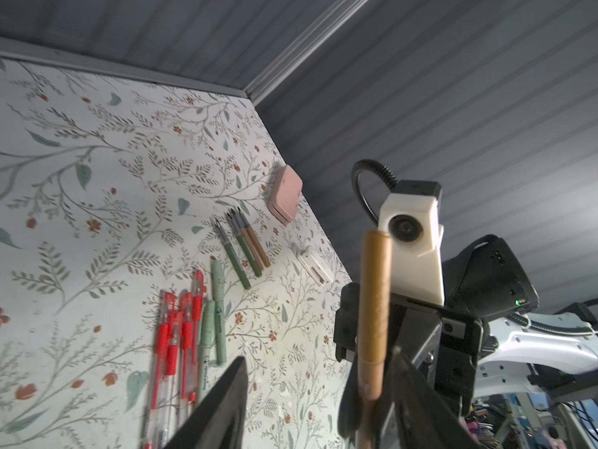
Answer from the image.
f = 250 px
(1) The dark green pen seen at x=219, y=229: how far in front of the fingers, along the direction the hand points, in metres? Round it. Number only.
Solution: 0.31
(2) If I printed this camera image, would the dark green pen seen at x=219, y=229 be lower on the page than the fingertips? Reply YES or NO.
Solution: NO
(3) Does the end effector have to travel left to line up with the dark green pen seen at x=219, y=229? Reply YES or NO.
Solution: YES
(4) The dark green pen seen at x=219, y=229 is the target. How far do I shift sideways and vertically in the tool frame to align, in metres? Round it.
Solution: left: 0.16 and down: 0.11
